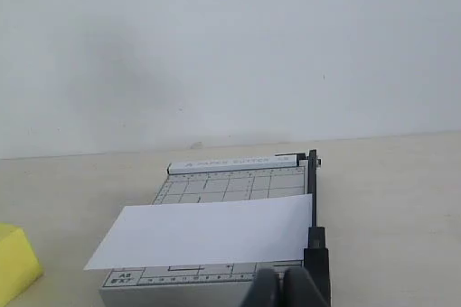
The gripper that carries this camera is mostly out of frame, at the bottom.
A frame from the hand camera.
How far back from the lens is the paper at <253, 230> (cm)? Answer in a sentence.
The estimated depth of the paper at <253, 230> from the camera is 43.2 centimetres.

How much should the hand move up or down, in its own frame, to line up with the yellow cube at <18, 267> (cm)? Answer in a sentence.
The gripper's vertical error to the yellow cube at <18, 267>, expressed in its own frame, is 16.4 centimetres down.

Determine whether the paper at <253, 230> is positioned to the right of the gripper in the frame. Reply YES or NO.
NO

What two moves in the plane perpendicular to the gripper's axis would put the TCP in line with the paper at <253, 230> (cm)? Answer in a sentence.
The sideways and vertical offset from the gripper's axis to the paper at <253, 230> is 2.5 centimetres left and 12.4 centimetres down.

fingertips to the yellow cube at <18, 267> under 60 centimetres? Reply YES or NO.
YES

